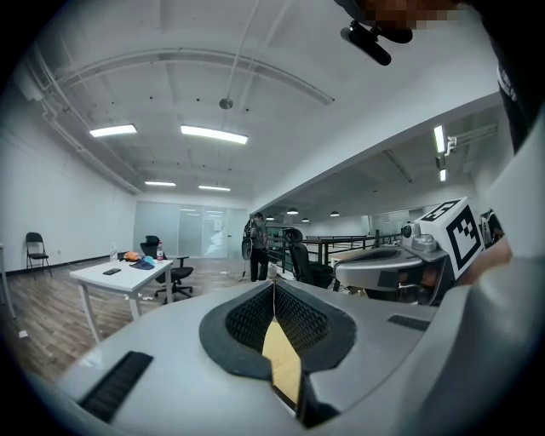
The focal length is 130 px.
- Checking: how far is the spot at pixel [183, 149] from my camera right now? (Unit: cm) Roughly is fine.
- 345 centimetres
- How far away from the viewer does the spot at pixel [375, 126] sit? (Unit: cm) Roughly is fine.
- 121 centimetres
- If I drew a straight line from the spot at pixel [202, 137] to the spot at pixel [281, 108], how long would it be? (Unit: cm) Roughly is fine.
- 233 centimetres
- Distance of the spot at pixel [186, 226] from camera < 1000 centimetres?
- Yes
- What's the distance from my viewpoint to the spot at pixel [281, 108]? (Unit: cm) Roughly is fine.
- 229 centimetres
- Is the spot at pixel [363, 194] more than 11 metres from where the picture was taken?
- No
